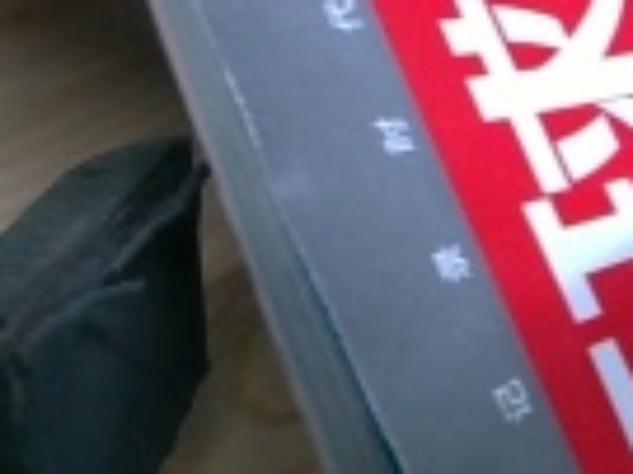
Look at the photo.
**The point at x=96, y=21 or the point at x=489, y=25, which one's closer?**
the point at x=489, y=25

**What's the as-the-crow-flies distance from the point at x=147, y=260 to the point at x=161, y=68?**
0.068m

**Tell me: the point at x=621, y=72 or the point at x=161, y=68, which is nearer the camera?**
the point at x=621, y=72

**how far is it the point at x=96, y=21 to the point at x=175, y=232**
0.066m

